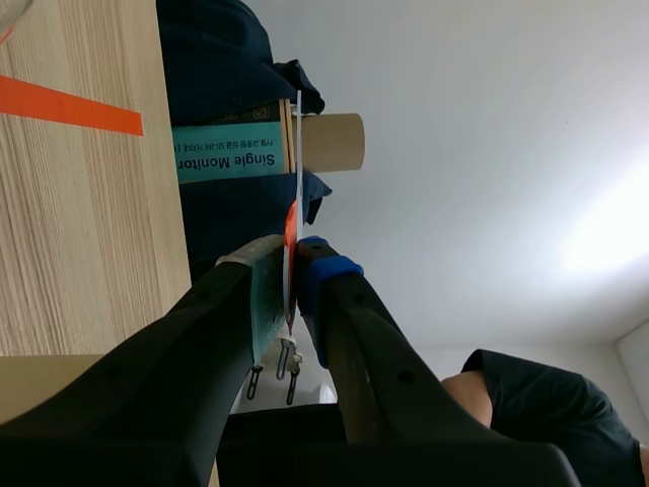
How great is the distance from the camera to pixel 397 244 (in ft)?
4.830

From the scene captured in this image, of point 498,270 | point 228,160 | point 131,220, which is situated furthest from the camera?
point 498,270

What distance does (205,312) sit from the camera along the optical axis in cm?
8.0

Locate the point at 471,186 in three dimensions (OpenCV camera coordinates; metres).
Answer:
(0.427, -0.168, 1.206)

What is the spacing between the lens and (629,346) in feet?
6.981

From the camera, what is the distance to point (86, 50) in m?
0.278

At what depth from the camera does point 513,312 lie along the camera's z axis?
193.0 cm

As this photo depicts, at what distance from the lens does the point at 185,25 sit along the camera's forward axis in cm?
45.6

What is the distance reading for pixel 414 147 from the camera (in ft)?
3.566

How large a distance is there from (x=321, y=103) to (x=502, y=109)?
0.627 metres

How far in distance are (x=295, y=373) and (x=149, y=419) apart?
7.697ft

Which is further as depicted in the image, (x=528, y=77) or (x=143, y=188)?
(x=528, y=77)

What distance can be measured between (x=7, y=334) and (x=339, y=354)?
0.680 ft

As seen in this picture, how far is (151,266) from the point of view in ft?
1.156

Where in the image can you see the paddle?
[299, 186]

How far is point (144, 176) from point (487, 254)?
54.87 inches

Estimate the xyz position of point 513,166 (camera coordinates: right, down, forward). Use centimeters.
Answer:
(52.7, -21.5, 113.9)

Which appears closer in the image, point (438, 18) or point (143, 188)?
point (143, 188)
